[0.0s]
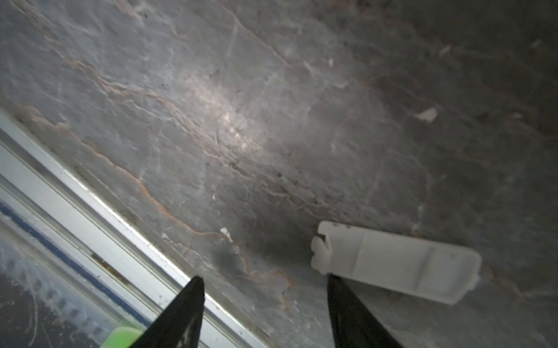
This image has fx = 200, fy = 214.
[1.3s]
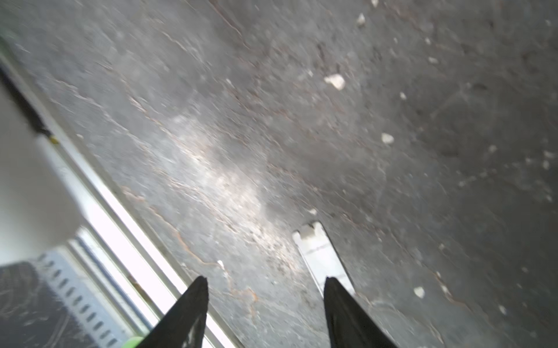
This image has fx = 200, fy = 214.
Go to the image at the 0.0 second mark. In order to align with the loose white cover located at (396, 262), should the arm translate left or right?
Right.
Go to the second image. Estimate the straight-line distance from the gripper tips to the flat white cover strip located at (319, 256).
Close to 3.0 inches.
